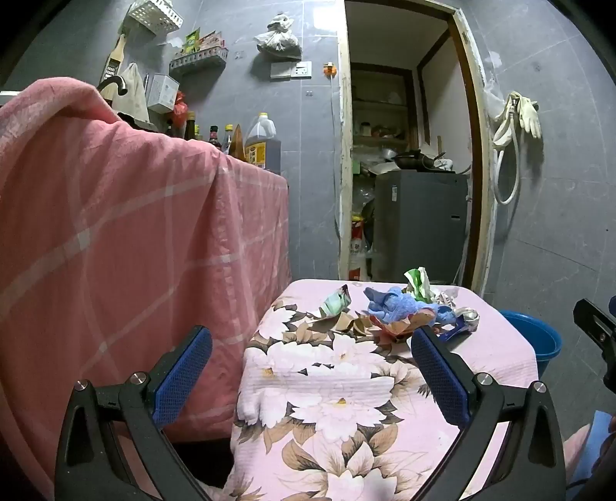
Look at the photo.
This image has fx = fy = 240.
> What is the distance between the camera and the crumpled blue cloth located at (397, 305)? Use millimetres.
322 mm.
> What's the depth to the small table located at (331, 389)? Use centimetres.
23.2 cm.
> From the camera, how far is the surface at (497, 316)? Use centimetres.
34.5 cm.
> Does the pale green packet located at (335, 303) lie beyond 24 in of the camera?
No.
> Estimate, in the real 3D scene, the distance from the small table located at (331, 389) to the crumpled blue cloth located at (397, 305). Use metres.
0.157 m.
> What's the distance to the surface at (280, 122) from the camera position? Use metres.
0.819 m.
